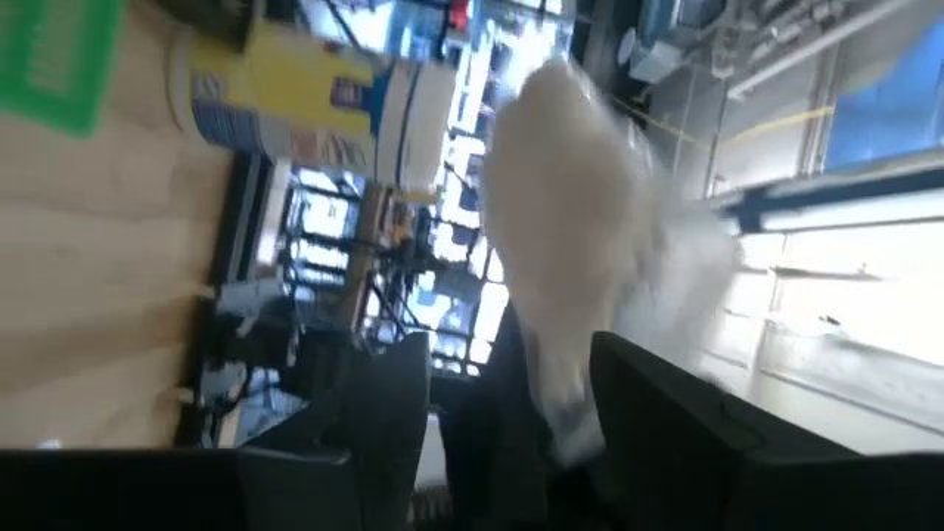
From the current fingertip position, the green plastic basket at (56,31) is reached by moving 19.4 centimeters left, 8.3 centimeters up and 13.4 centimeters forward.
